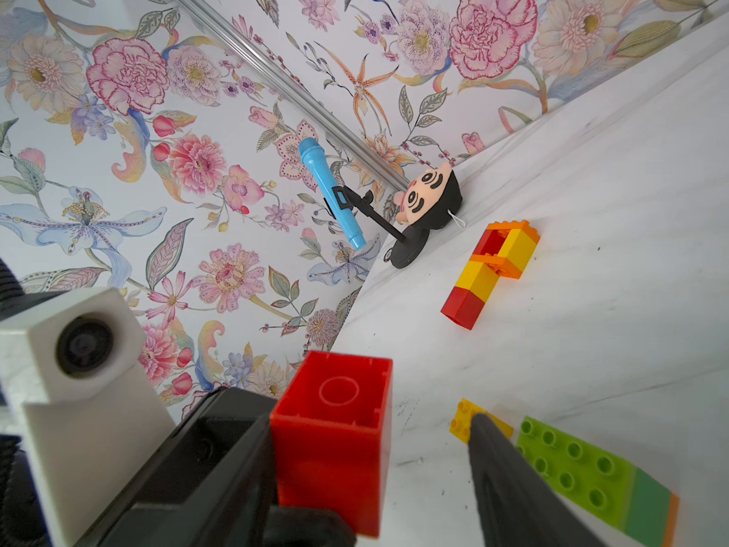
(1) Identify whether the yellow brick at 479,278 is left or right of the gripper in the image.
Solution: In this image, the yellow brick at 479,278 sits on the gripper's right.
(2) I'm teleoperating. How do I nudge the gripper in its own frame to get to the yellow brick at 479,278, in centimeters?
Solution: The hand-frame displacement from the fingertips to the yellow brick at 479,278 is 13.2 cm to the right, 10.2 cm down and 27.8 cm forward.
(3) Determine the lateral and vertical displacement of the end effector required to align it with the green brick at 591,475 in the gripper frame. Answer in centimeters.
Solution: In the end effector's frame, pointing the fingers straight at the green brick at 591,475 calls for a shift of 12.0 cm to the right and 8.6 cm down.
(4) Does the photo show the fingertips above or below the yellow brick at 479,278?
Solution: In the photo, the fingertips are below the yellow brick at 479,278.
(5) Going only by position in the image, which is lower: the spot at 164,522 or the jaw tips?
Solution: In the image, the spot at 164,522 appears lower than the jaw tips.
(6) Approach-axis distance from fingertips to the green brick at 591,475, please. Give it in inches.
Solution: To be level with the green brick at 591,475, the gripper must still advance 1.6 in.
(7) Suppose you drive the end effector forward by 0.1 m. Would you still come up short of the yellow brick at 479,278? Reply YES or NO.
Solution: YES
